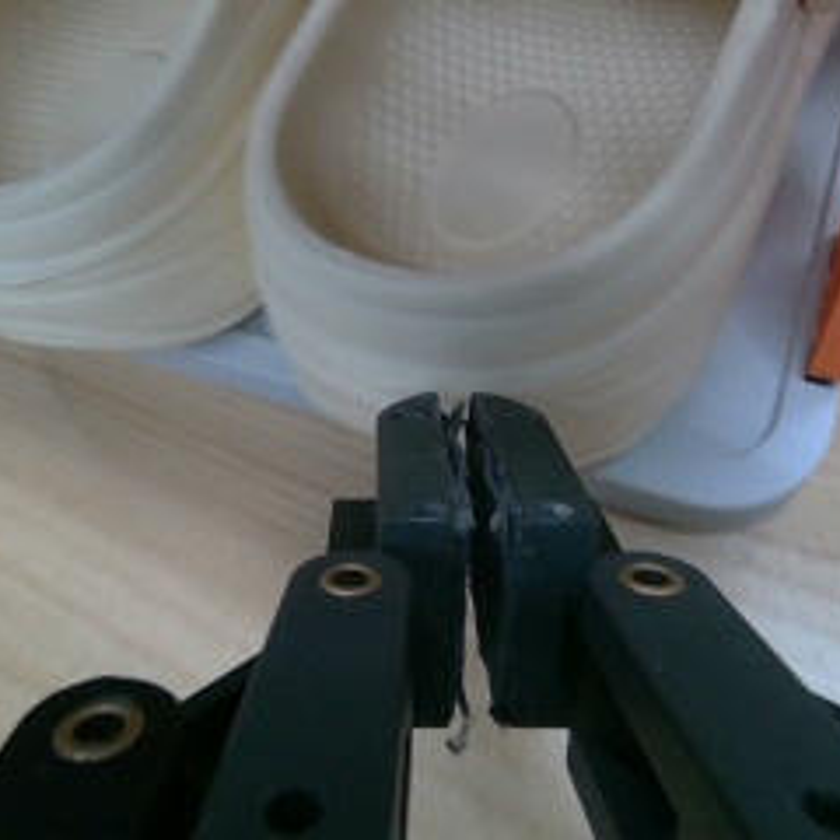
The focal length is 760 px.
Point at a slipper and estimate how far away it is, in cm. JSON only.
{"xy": [516, 155], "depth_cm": 13.6}
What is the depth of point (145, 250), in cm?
13.8
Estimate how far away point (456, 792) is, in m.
0.131
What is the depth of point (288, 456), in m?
0.167
